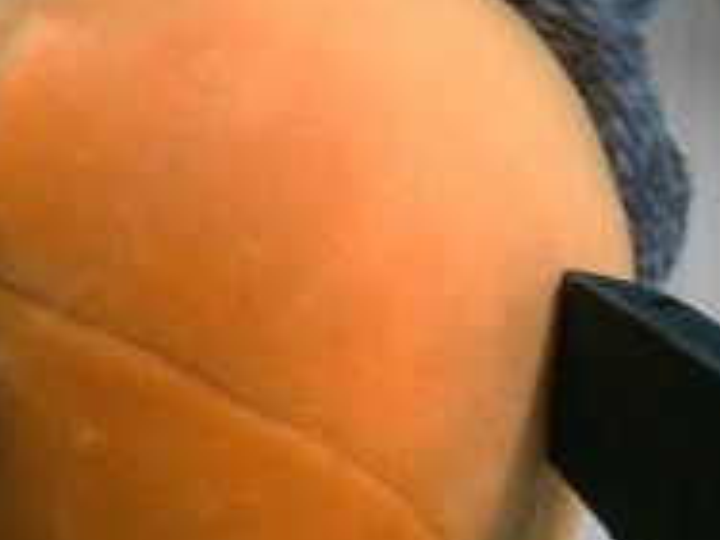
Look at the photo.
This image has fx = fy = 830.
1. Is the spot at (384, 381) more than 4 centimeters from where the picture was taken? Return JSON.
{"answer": true}
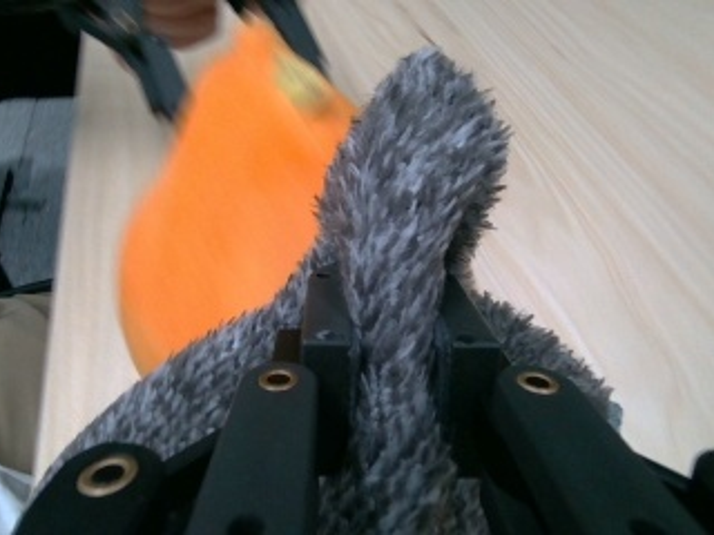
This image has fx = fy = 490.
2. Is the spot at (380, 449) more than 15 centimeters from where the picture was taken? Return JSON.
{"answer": false}
